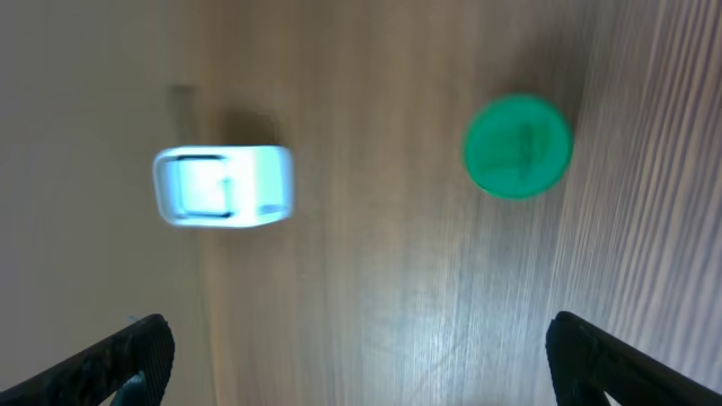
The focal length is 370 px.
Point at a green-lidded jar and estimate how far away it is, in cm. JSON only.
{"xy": [517, 142], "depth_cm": 23.6}
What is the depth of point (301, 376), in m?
0.51
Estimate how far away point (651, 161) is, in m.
0.27
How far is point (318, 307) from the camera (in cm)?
46.6
